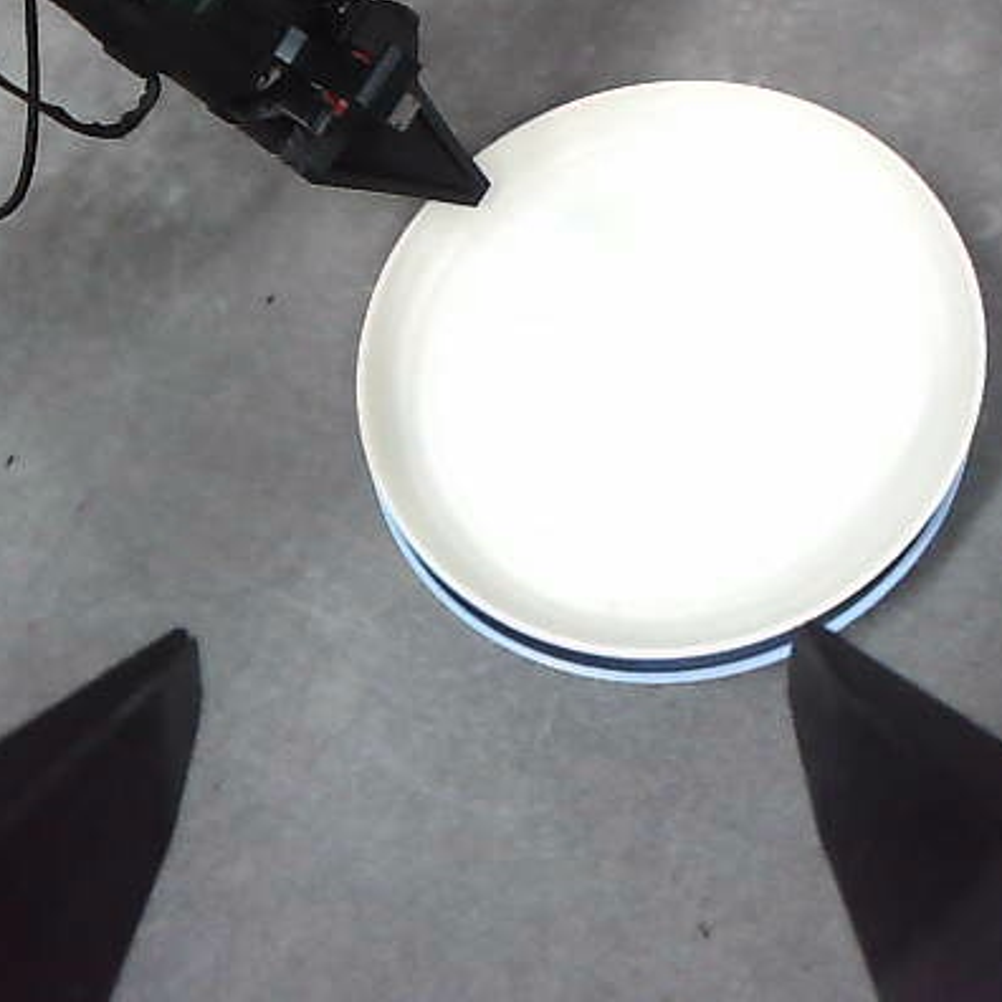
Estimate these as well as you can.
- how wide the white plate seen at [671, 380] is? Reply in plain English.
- It measures about 8.1 inches.
